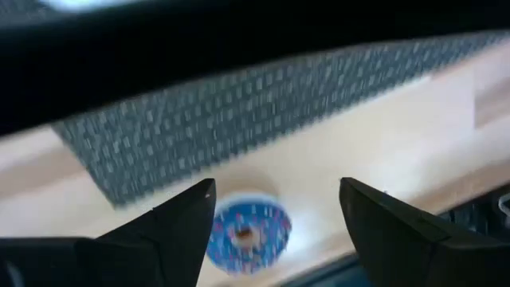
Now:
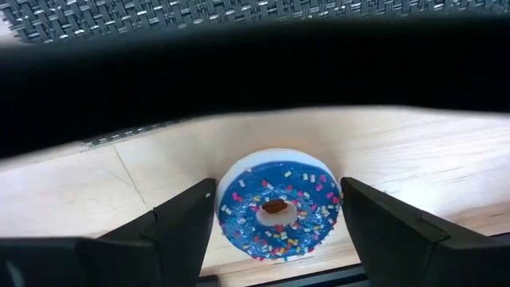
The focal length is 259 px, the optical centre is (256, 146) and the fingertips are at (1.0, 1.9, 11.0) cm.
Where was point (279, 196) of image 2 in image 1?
[248, 223]
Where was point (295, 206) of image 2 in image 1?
[258, 232]
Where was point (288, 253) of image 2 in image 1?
[254, 268]
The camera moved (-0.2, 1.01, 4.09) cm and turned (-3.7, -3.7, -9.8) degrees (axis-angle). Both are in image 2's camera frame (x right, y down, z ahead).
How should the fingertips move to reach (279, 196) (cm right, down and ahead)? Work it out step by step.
Same point in image 1: (248, 223)
Lens distortion: too large to triangulate
Depth by eye ≈ 9.4 cm
Right of the camera = (x - centre x) × depth / focal length = (279 - 256) × 9.4 / 259 = 0.8 cm
Down from the camera = (y - centre y) × depth / focal length = (196 - 146) × 9.4 / 259 = 1.8 cm
From the fingertips = (right, down, depth) - fingertips = (0.8, 1.8, 9.4) - (1.0, 1.9, 11.0) = (-0.2, -0.1, -1.6) cm
Between the fingers? yes
